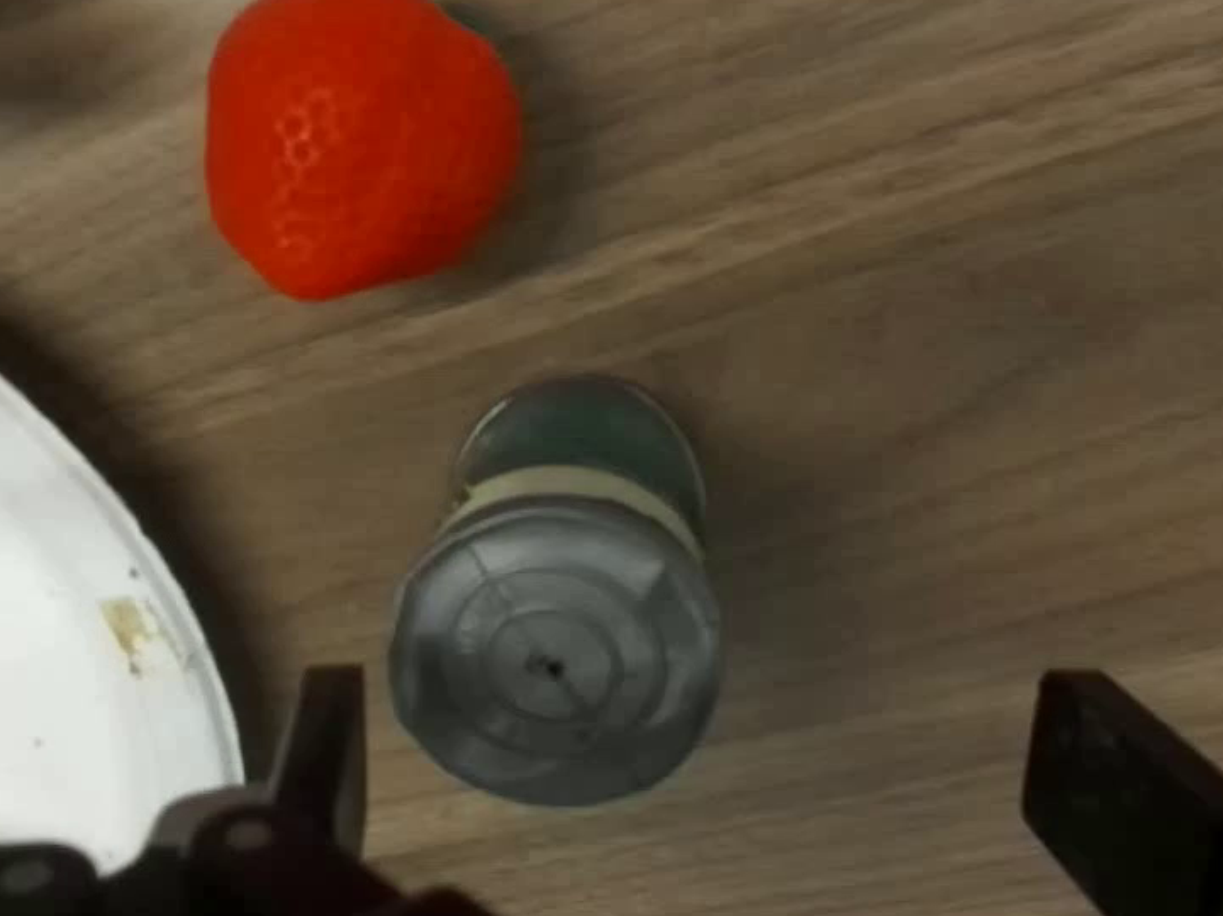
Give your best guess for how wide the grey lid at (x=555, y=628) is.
1.7 in
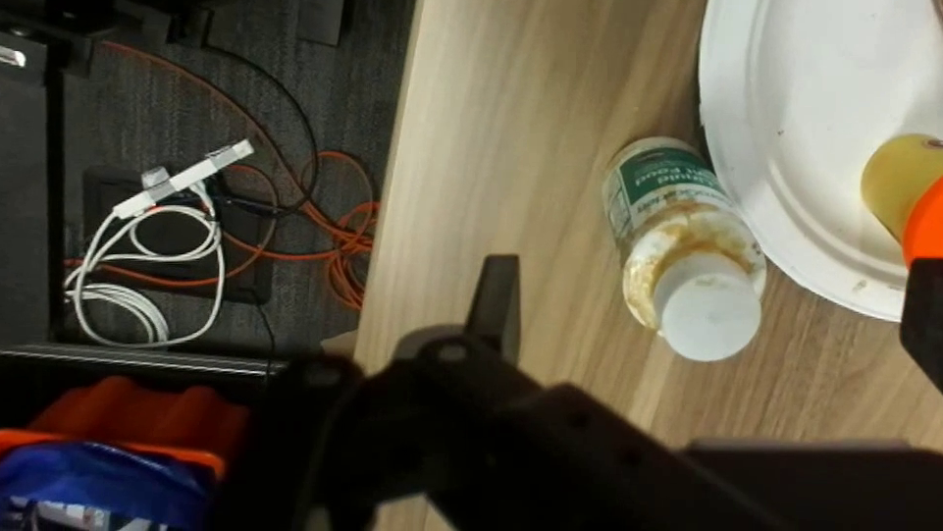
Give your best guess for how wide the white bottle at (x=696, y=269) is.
1.5 in
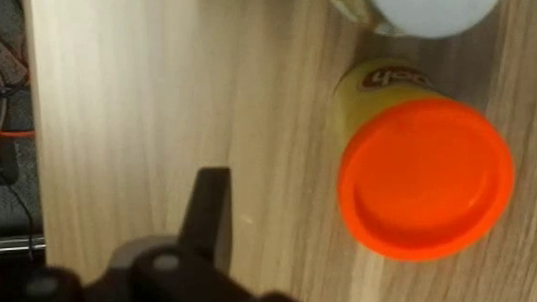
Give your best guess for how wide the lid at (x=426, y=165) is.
2.0 in
